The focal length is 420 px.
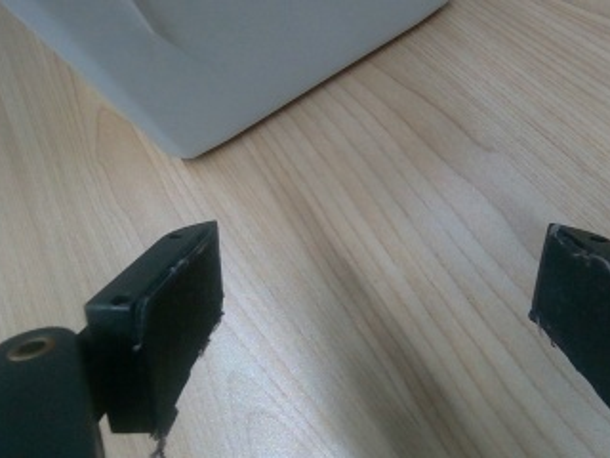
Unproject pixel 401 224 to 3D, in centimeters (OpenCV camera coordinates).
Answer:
(3.7, -0.2, 15.6)

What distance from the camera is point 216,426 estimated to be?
144mm

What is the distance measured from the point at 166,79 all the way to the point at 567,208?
150mm

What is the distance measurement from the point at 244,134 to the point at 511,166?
11.5cm

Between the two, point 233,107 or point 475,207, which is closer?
point 475,207

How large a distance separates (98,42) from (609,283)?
0.146m

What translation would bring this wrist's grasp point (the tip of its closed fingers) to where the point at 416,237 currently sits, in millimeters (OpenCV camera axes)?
(24, -5, 41)

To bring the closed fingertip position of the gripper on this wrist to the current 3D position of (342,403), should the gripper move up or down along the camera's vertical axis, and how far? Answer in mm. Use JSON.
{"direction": "down", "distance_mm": 50}

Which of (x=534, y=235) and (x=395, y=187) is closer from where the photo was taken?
(x=534, y=235)

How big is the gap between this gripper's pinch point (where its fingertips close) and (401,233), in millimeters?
48

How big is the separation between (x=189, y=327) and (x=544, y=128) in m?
0.150

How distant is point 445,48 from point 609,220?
102 millimetres

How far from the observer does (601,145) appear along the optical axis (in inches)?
5.83

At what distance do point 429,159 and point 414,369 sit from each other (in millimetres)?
81

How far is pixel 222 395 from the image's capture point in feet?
0.485

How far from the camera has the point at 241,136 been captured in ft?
0.630

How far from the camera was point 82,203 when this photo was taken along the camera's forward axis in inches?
7.87

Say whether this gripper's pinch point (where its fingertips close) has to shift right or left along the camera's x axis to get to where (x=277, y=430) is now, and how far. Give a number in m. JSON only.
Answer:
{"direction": "left", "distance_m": 0.026}

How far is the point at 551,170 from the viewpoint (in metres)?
0.149

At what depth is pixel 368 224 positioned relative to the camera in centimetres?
16.0

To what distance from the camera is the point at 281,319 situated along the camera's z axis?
153 millimetres

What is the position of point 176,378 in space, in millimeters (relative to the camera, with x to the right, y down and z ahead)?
(-24, 28, 78)

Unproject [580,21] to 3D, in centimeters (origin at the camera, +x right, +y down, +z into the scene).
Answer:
(12.1, -9.1, 17.2)

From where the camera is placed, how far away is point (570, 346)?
0.270ft

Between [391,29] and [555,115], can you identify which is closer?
[555,115]
